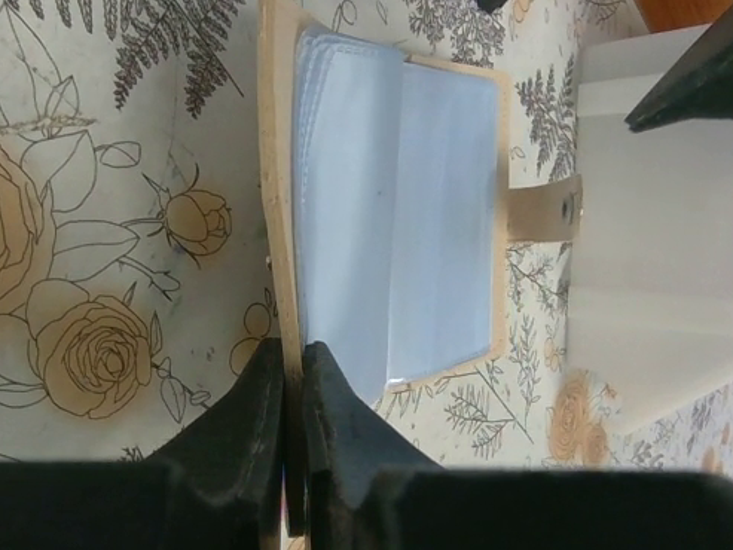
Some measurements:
- closer: the tan card holder located at (x=275, y=167) or the light blue credit card located at (x=397, y=219): The tan card holder
- which nearer the surface at (x=54, y=442) or the surface at (x=455, y=78): The surface at (x=54, y=442)
- depth reading for the surface at (x=360, y=272): 17.7 cm
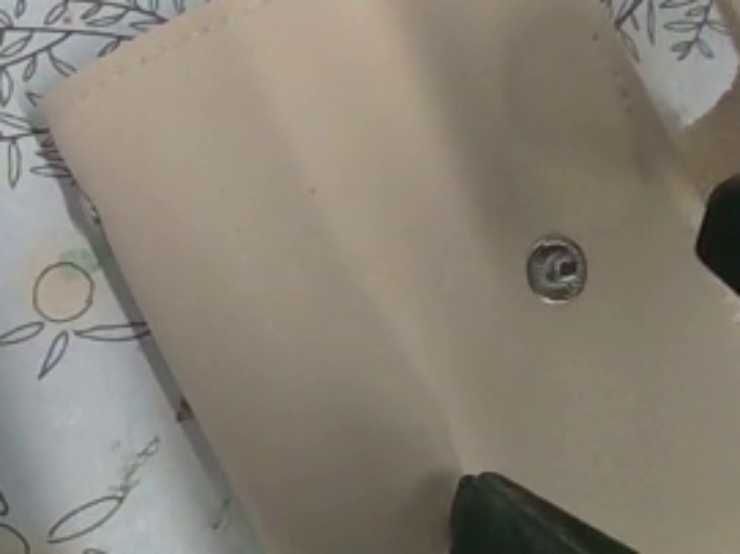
- depth reading for the card holder located at (x=421, y=257): 16.0 cm
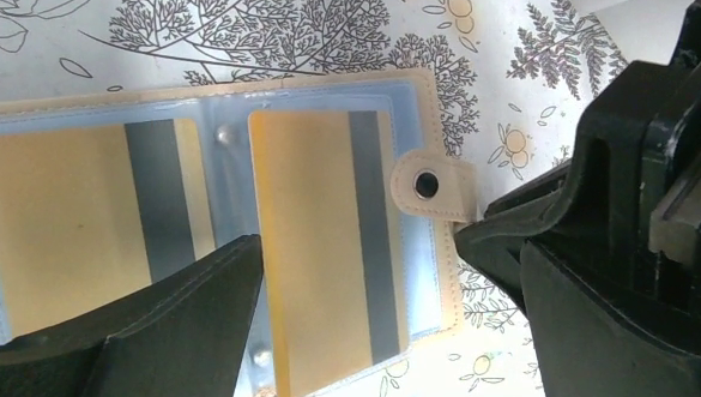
- depth reading for the surface at (x=374, y=370): 19.4 cm
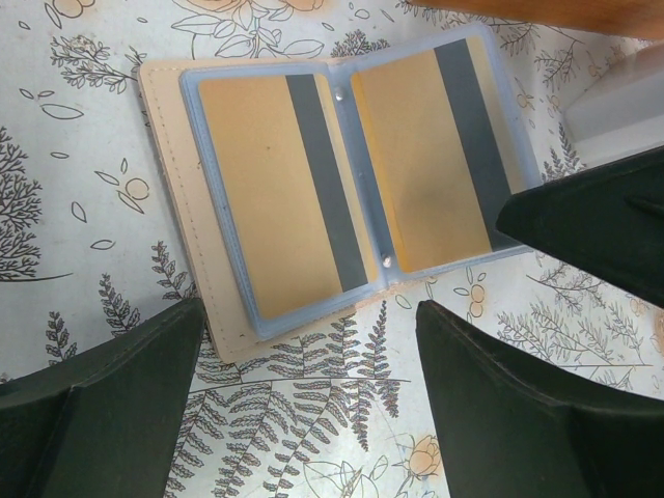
- depth reading for the tan card holder located at (x=171, y=157): 14.6 cm
